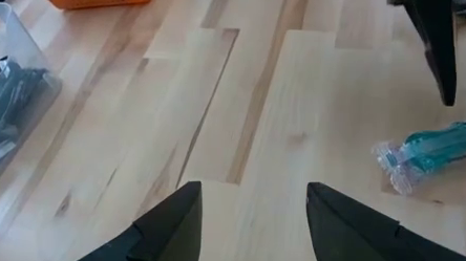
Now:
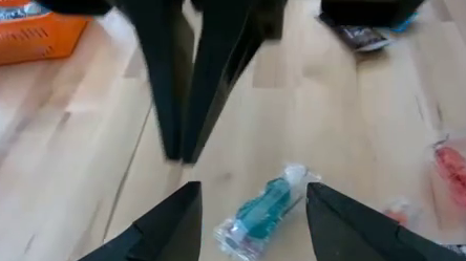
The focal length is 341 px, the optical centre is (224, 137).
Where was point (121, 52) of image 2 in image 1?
[198, 2]
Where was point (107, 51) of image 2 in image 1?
[184, 0]
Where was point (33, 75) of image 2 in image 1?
[113, 20]
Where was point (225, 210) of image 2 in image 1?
[298, 167]
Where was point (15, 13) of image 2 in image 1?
out of view
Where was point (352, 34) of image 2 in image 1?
out of view
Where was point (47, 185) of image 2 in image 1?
[127, 125]
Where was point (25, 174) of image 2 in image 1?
[107, 114]
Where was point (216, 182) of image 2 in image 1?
[290, 141]
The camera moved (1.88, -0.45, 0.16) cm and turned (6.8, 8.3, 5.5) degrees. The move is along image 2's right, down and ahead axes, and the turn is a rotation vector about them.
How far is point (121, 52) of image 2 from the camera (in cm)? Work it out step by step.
Match in image 1: (198, 2)
Lens distortion: small
Without the rotation = (198, 2) rotated by (-6.8, -8.3, -5.5) degrees = (139, 50)
Disparity in x = 139 - 121 = 18 px
Pixels from centre = 139 - 224 = -85 px
Depth = (focal length * move right - pixels from centre * move ahead) / disparity = (341 * 1.88 - (-85) * 0.16) / 18 = (641.08 - (-13.6)) / 18 = 654.68 / 18 = 36.4 cm
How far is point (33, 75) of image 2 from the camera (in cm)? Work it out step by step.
Match in image 1: (113, 20)
Lens distortion: small
Without the rotation = (113, 20) rotated by (-6.8, -8.3, -5.5) degrees = (51, 72)
Disparity in x = 51 - 33 = 18 px
Pixels from centre = 51 - 224 = -173 px
Depth = (focal length * move right - pixels from centre * move ahead) / disparity = (341 * 1.88 - (-173) * 0.16) / 18 = (641.08 - (-27.68)) / 18 = 668.76 / 18 = 37.2 cm
